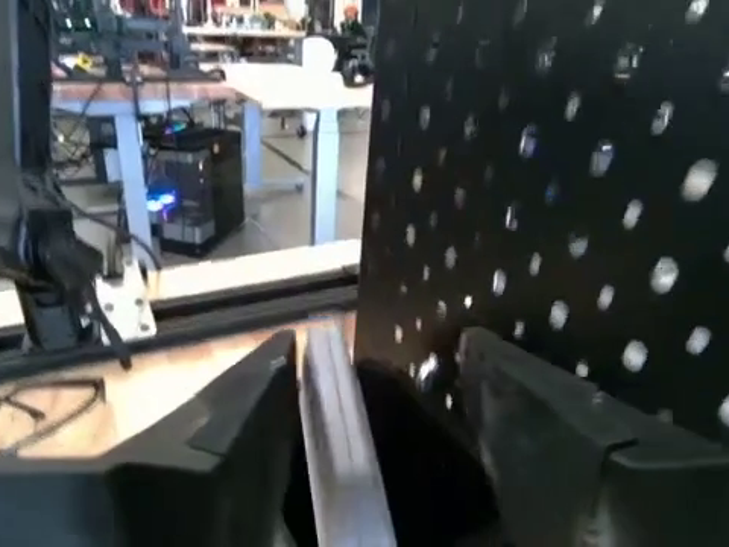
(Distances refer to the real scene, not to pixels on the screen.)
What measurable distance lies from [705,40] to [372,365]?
193 mm

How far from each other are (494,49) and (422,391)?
0.472ft

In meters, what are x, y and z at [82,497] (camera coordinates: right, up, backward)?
(-0.020, -0.016, -0.034)

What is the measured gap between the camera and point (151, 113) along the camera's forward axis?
1.651m

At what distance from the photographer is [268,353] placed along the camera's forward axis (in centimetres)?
9.0

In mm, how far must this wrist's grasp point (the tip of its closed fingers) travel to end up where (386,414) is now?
146

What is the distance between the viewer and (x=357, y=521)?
8.4 cm

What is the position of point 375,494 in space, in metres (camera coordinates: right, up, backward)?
(0.002, -0.040, -0.090)

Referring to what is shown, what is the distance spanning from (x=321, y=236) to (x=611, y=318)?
6.249 ft

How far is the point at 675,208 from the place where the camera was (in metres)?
0.129

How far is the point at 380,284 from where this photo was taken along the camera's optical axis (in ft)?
0.822

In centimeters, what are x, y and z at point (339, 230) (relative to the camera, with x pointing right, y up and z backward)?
(-11.8, 19.7, -223.8)

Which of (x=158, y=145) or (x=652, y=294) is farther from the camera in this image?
(x=158, y=145)

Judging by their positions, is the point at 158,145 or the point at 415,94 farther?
the point at 158,145

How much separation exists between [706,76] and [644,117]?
0.016 m

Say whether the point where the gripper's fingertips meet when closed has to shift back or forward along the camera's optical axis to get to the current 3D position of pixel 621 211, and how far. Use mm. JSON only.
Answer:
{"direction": "forward", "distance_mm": 31}

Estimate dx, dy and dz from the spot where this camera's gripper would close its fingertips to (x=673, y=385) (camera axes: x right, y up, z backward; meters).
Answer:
(0.078, -0.011, -0.025)

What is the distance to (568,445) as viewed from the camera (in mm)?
67

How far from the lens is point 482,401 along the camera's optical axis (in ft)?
0.308

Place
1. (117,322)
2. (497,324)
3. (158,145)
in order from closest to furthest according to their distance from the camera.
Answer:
(497,324) → (117,322) → (158,145)

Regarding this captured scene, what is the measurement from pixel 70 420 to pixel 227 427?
0.412 m

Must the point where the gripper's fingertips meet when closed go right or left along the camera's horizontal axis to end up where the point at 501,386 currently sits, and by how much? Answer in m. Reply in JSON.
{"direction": "right", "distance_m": 0.020}

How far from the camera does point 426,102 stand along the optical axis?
20.0cm

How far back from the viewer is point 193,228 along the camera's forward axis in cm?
208.3

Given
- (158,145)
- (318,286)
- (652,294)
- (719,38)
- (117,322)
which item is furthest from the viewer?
(158,145)

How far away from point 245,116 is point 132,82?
1.045 metres

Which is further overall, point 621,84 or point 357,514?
point 621,84
